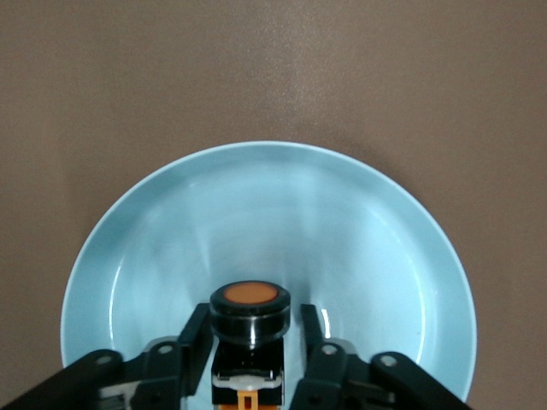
Q1. Tell the distance of the fingers tips to the orange switch at (249, 342).
A. 0.038 meters
B. 0.023 meters
C. 0.013 meters
A1. A

